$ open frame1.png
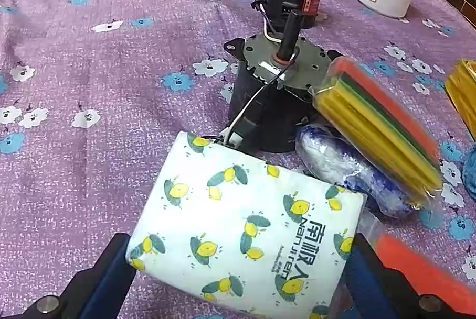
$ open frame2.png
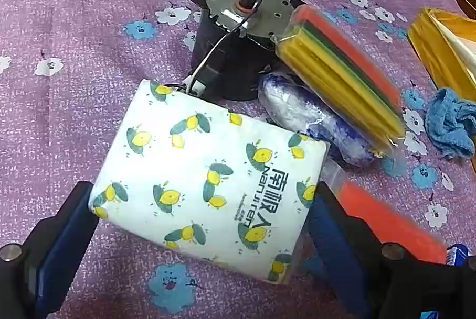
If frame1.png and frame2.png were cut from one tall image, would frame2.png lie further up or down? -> Down.
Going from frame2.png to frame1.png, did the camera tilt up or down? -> Up.
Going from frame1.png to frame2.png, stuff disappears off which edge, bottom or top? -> Top.
